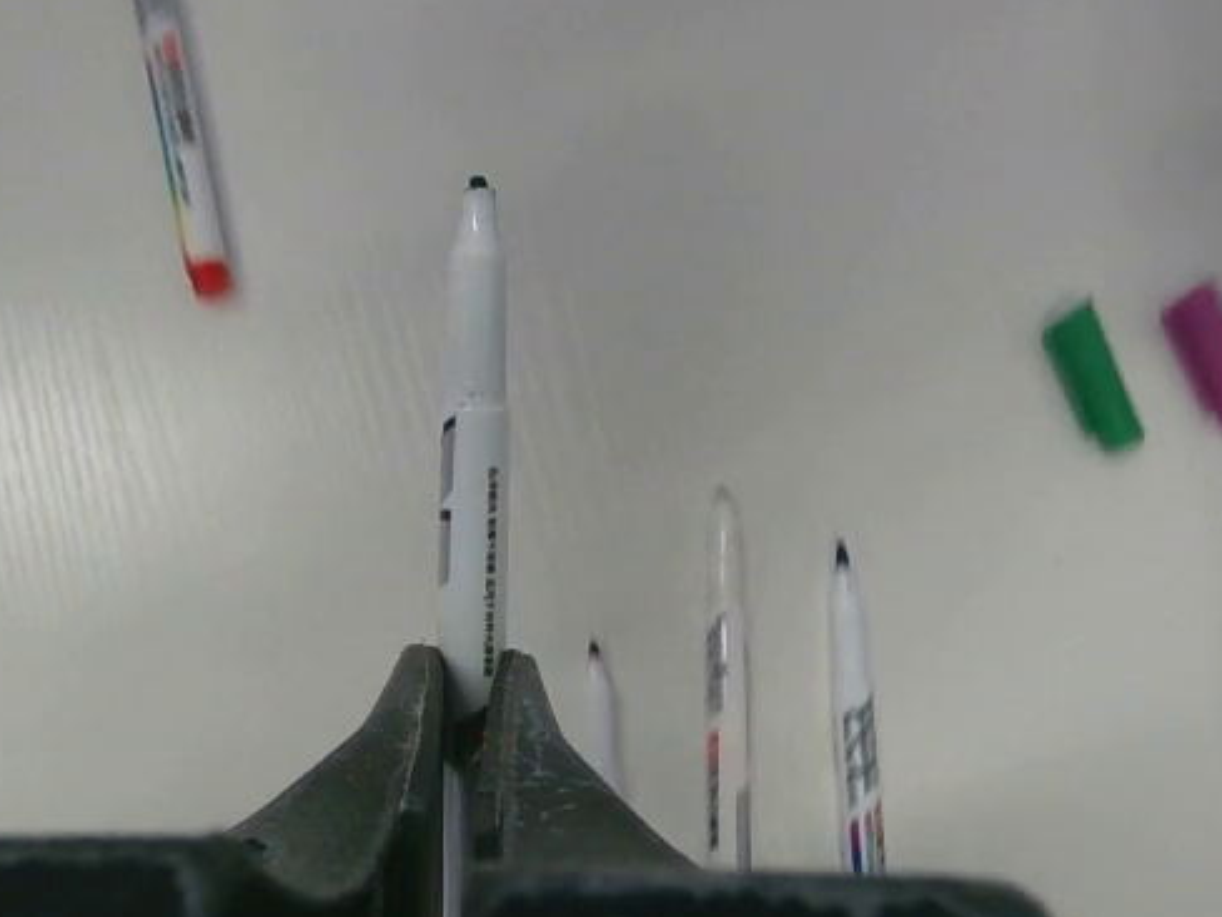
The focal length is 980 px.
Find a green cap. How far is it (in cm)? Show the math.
Position in the image: (1078, 344)
Endpoints: (1063, 312), (1118, 449)
Size in pixels = sqrt((1118 - 1063)^2 + (449 - 312)^2) = 148 px
Real size: about 4.0 cm
Distance = focal length * real size / size in pixels = 980 * 4.0 / 148 = 26.5 cm
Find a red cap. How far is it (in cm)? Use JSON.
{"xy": [209, 276], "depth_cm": 24.8}
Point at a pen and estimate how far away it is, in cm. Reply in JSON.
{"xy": [159, 11], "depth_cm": 25.3}
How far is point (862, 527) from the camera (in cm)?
26.3
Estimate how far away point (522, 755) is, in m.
0.100
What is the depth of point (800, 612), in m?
0.260
